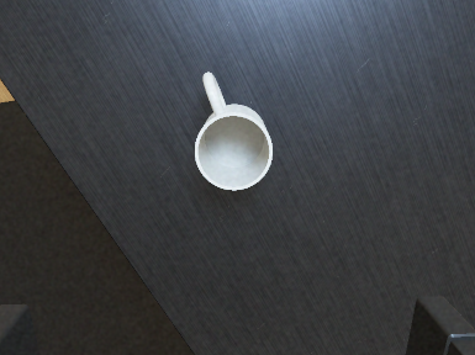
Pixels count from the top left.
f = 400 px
Centering the tool tip on the surface at 337,277 calls for a sideways translation of 6 inches right.
The sideways correction needed to align the end effector with the surface at 199,21 is 1 inch left.
Along the gripper's pointing direction, the surface at 199,21 lies ahead of the fingertips by 14 inches.
Relative to the end effector, the mug falls on the right.
